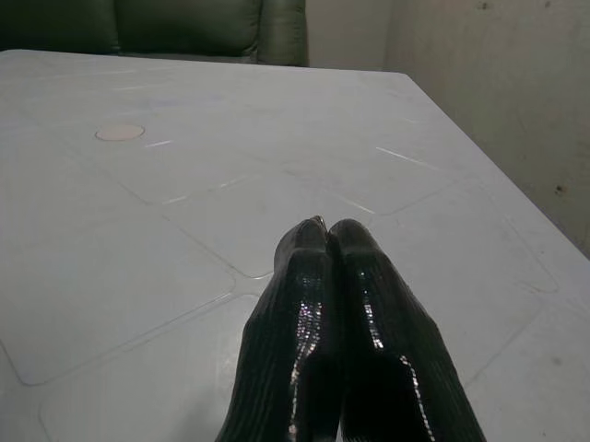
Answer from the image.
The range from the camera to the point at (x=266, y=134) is 39.3 centimeters.
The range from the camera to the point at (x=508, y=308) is 19.6 centimeters.
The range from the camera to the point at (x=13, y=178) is 28.6 centimeters.
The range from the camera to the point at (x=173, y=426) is 13.5 centimeters.
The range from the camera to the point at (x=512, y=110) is 63.1 centimeters.
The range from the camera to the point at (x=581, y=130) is 47.8 centimeters.
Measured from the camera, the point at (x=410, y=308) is 6.6 centimeters away.
